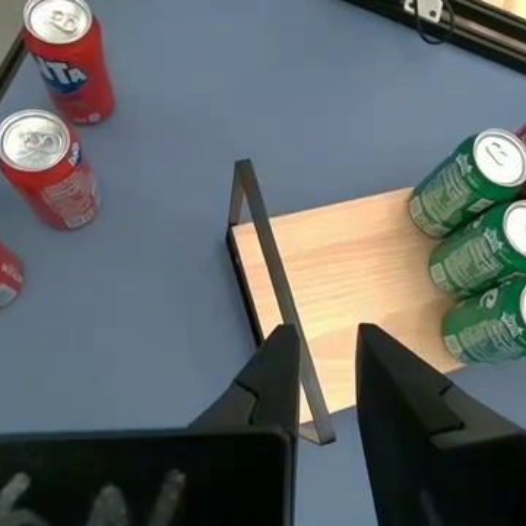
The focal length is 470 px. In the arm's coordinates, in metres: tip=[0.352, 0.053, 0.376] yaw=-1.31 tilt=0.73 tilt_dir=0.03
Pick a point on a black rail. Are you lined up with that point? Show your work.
Black rail: pixel (273, 278)
Where the gripper would land, going straight down: (219, 415)
Gap right in the picture: about 0.020 m
Gap up in the picture: about 0.080 m
Picture right, in the arm's axes = (cos(yaw), sin(yaw)) = (cos(-1.31), sin(-1.31)) = (0.258, -0.966)
Picture up, in the arm's axes = (-sin(yaw), cos(yaw)) = (0.966, 0.258)
Move = gap right * picture right + gap up * picture up = 0.020 * (0.258, -0.966) + 0.080 * (0.966, 0.258) = (0.082, 0.001) m
New position = tip + move = (0.352, 0.053) + (0.082, 0.001) = (0.434, 0.054) m
Distance to move = sqrt(0.082^2 + 0.001^2) = 0.082 m
Lined up (within 0.02 m)? 0.082 >= 0.02, so no
